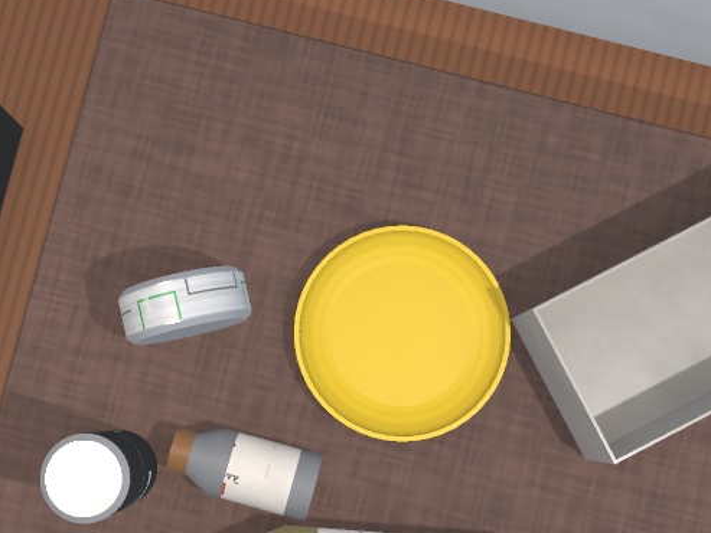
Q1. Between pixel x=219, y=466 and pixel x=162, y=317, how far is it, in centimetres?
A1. 10.8

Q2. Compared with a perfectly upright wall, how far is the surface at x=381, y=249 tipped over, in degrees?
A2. 60

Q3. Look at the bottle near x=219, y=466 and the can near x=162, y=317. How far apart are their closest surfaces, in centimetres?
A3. 6.1

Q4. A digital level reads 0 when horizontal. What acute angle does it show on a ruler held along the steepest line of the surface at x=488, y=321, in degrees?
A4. 31

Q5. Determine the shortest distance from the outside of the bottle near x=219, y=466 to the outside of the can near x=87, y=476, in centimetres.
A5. 0.9

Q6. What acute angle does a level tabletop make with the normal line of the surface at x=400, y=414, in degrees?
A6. 65

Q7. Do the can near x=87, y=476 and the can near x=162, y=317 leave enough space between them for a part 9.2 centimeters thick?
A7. no

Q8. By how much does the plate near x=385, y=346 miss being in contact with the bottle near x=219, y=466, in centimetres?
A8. 2.6

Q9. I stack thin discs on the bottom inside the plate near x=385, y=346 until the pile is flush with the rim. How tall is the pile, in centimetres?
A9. 1.7

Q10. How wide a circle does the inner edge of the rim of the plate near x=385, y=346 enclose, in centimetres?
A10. 14.3

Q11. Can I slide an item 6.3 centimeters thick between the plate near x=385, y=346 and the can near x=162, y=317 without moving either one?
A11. no

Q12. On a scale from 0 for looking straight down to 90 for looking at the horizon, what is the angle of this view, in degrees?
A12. 7

